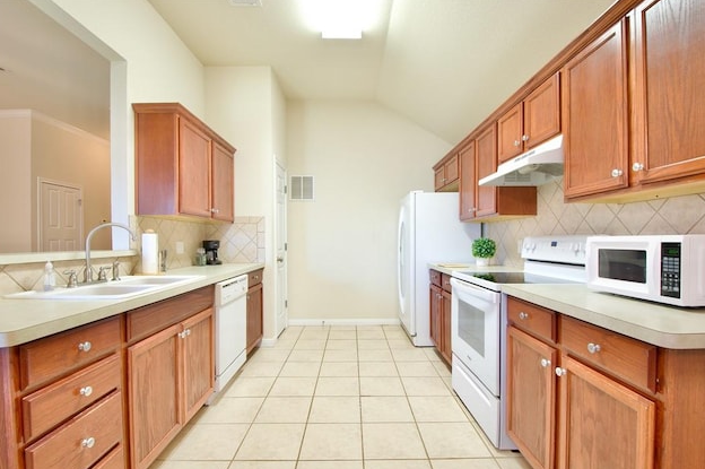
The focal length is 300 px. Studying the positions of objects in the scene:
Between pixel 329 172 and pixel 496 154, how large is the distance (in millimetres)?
2214

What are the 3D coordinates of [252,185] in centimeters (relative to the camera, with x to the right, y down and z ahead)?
(-106, -52, 324)

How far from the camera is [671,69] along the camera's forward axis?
1053 mm

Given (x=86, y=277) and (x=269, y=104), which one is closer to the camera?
(x=86, y=277)

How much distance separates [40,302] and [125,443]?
662 millimetres

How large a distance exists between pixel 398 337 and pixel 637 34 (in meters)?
3.09

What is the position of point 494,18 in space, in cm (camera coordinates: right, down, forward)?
(93, -142, 201)

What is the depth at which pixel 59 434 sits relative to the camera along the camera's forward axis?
935 millimetres

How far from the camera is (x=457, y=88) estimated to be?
2.86m

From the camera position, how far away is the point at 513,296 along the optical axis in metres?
1.58

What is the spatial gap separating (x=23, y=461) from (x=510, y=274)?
8.02 ft

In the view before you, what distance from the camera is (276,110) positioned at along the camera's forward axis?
3.45m

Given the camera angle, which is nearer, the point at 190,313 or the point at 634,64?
the point at 634,64

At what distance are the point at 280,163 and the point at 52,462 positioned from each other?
3057 mm

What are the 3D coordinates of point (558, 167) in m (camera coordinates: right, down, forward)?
(1.27, -0.41, 1.88)

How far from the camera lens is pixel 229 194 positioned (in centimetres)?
312

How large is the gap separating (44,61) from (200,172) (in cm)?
169

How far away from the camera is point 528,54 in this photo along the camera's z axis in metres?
2.08

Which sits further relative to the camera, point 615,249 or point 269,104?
point 269,104

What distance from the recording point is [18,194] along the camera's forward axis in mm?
3390

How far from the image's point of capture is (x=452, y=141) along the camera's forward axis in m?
3.94

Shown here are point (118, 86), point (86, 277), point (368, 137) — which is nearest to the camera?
point (86, 277)

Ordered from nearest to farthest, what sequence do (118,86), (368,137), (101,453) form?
(101,453), (118,86), (368,137)
